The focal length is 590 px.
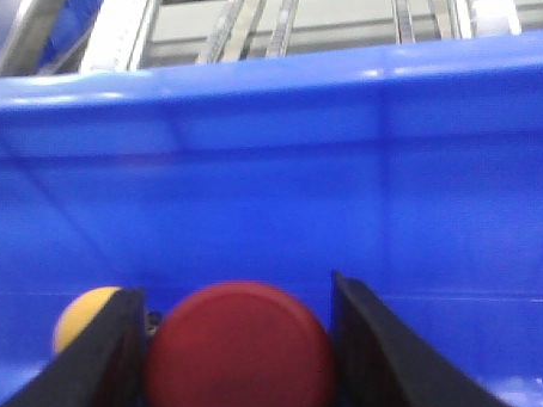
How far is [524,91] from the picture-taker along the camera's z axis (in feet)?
0.599

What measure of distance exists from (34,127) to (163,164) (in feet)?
0.162

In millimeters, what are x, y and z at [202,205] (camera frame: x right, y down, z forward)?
(-29, 1, 247)

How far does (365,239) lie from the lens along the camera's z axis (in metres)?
0.263

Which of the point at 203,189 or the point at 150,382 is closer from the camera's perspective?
the point at 150,382

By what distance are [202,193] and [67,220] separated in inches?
2.78

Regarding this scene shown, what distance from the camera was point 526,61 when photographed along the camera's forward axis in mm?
177

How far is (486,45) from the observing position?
18.3 cm

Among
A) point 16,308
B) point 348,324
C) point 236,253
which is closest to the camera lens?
point 348,324

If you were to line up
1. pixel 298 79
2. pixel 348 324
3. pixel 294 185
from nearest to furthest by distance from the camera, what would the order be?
1. pixel 348 324
2. pixel 298 79
3. pixel 294 185

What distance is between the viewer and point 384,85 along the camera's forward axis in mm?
184

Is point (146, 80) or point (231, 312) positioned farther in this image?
point (146, 80)

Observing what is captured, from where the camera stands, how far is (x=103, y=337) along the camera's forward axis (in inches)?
3.62

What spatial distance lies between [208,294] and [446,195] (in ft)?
0.450

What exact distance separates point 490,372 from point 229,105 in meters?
0.182

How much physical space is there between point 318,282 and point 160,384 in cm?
19.6

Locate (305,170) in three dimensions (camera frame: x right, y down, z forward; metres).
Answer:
(0.013, -0.013, 0.222)

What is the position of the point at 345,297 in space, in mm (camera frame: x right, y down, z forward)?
(13, 17, 107)

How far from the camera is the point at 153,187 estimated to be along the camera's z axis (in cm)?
23.8

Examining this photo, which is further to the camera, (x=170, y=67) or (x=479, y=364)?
(x=479, y=364)

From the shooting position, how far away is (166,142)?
213mm

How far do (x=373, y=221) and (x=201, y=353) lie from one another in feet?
0.492

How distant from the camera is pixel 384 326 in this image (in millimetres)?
96
